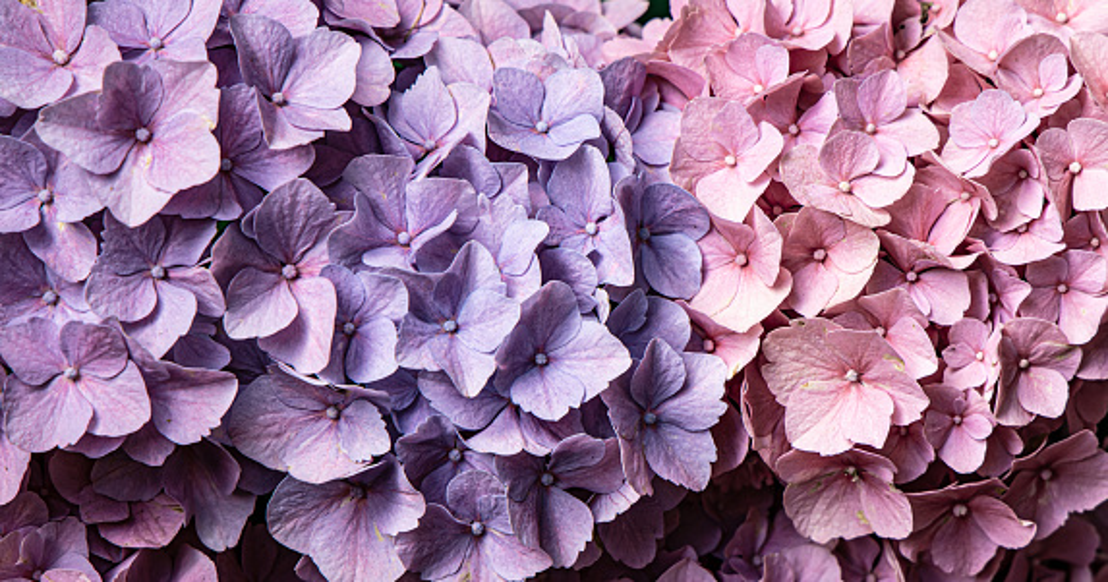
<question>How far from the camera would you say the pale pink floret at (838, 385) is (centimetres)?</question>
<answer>35.8 cm</answer>
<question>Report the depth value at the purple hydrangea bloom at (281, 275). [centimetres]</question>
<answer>33.3 cm</answer>
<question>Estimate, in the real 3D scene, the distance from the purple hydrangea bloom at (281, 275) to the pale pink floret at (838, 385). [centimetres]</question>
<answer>13.6 cm</answer>
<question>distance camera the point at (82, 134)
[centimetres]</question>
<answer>31.6 cm</answer>
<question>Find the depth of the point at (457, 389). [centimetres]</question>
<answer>33.2 cm</answer>
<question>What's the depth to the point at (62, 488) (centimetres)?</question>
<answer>34.1 cm</answer>
